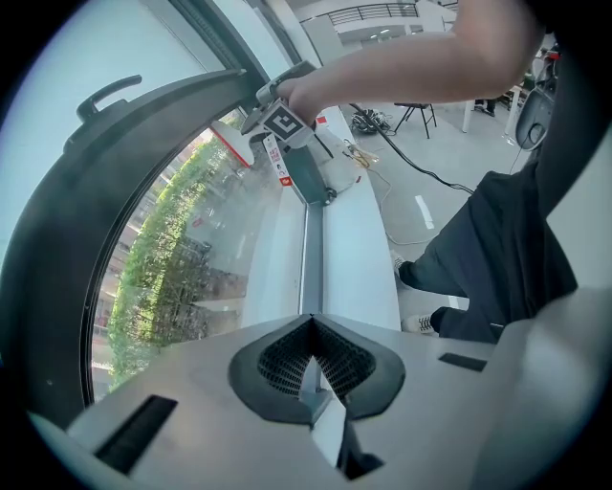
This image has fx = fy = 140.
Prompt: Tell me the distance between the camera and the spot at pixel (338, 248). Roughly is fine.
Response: around 26 inches

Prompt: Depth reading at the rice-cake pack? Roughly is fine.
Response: no rice-cake pack visible

